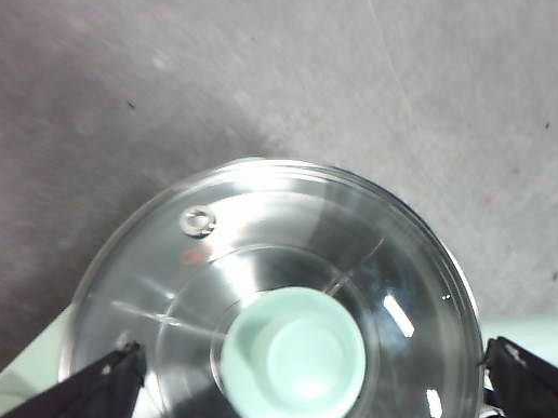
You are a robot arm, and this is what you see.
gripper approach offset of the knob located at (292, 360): 0.017 meters
